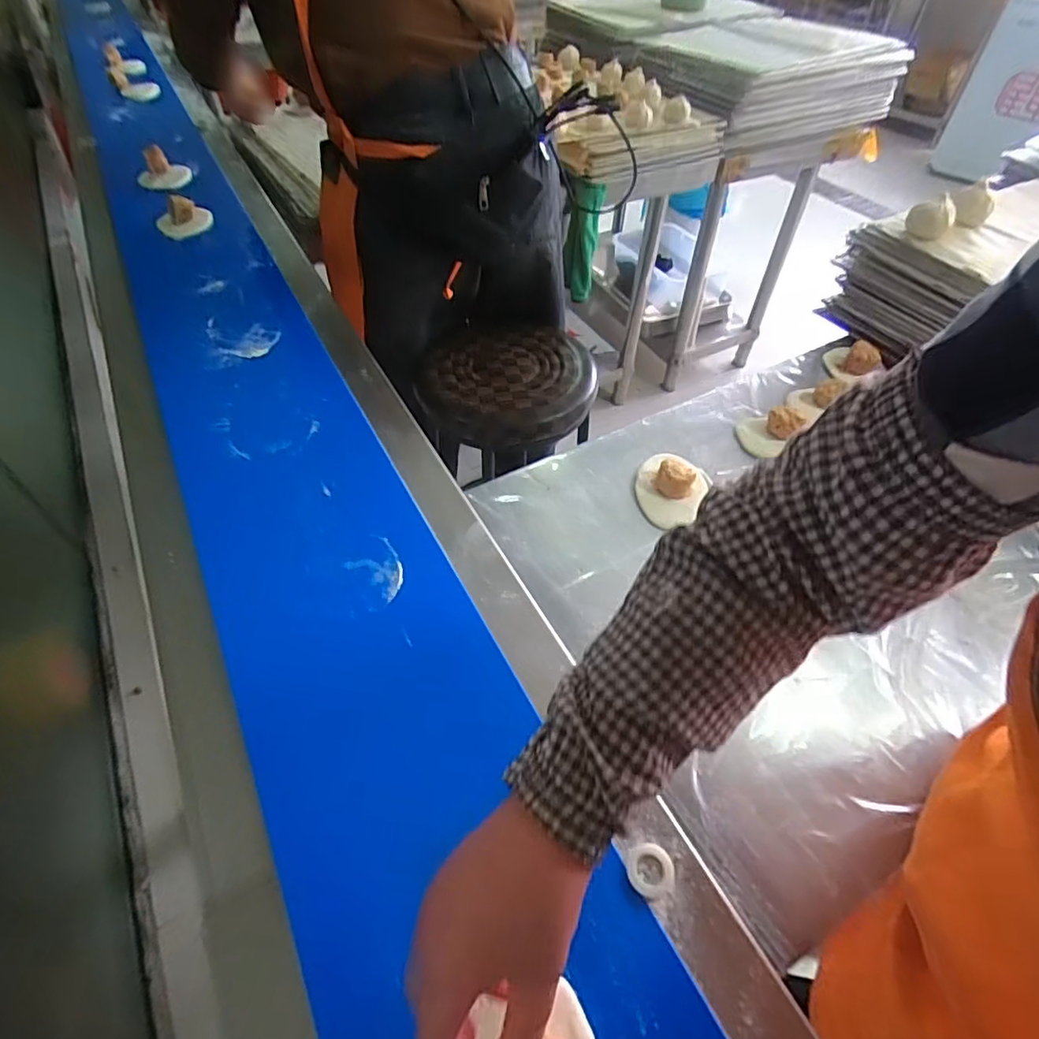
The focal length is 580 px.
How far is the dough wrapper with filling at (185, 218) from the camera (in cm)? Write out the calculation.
Edge pixels: (167, 202), (213, 225)
Physical size: about 8.5 cm
Apparent size = sqrt((213 - 167)^2 + (225 - 202)^2) = 51 px
Depth = focal length * physical size / apparent size = 580 * 8.5 / 51 = 96.7 cm
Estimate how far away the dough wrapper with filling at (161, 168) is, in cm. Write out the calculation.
Edge pixels: (138, 176), (193, 176)
Physical size: about 10.2 cm
Apparent size = 193 - 138 = 55 px
Depth = focal length * physical size / apparent size = 580 * 10.2 / 55 = 107.6 cm
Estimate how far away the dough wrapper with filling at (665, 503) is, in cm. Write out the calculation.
Edge pixels: (684, 458), (651, 525)
Physical size: about 8.2 cm
Apparent size = sqrt((684 - 651)^2 + (525 - 458)^2) = 75 px
Depth = focal length * physical size / apparent size = 580 * 8.2 / 75 = 63.4 cm
